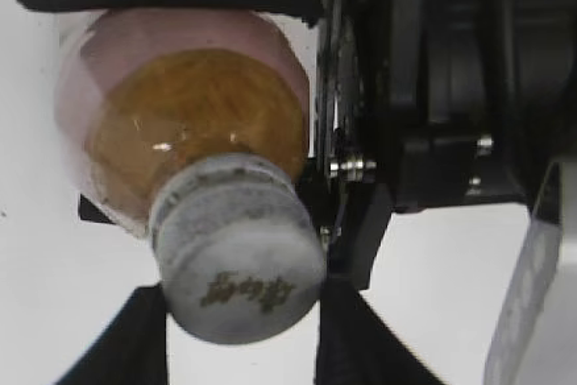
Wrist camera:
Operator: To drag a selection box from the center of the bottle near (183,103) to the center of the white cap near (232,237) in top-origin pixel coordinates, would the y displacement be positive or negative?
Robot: positive
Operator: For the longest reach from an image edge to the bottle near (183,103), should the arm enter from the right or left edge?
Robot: right
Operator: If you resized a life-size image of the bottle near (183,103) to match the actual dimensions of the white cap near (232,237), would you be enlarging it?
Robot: no
